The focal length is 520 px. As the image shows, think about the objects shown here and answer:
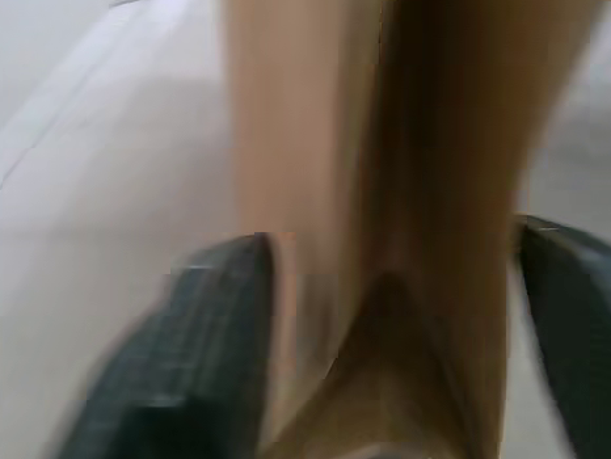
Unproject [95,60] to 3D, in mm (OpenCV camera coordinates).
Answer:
(-124, -100, 310)

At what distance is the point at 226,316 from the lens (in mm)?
66

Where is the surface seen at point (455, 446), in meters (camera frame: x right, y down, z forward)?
(0.032, 0.046, 0.110)

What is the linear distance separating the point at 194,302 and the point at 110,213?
15.6cm

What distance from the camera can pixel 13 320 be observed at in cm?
17.1

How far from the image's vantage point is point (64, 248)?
0.195 meters

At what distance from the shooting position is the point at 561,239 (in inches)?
3.11

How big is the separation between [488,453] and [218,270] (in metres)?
0.070

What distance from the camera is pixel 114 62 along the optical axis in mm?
308

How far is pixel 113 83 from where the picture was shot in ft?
0.952

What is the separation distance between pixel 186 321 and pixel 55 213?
6.63 inches

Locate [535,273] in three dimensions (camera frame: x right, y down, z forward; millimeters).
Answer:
(38, 7, 84)

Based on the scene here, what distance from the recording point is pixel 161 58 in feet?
1.023

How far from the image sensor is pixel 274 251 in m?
0.094

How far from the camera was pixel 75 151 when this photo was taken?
0.243m

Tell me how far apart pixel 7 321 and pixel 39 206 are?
60 mm
